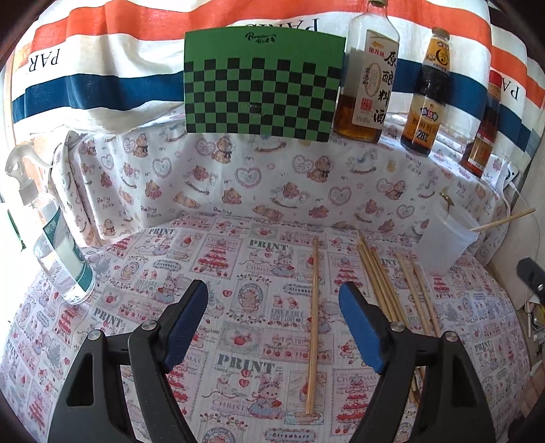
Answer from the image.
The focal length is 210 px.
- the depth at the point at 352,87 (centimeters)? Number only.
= 21.1
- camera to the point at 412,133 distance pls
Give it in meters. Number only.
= 0.260
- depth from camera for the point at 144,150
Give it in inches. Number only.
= 10.1
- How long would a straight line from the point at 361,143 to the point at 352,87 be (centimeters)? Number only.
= 7.8
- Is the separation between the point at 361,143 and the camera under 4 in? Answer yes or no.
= No.
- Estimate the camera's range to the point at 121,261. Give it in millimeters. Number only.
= 252
